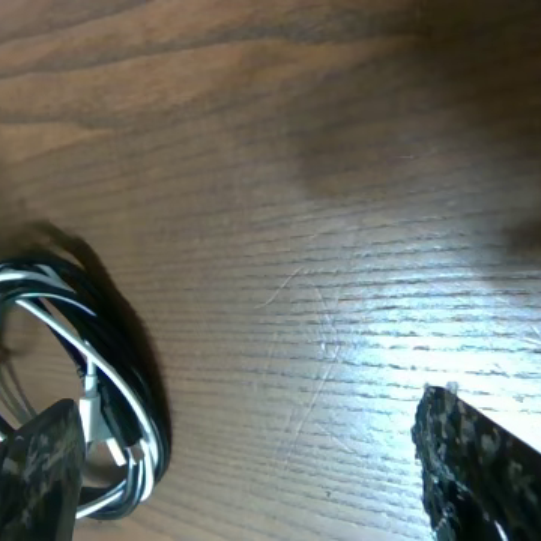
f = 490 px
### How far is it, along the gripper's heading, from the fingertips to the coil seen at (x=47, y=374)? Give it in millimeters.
About 119 mm

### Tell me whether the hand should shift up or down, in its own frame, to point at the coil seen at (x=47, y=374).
Down

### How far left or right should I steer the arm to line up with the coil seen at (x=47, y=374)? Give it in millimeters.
Left 92 mm

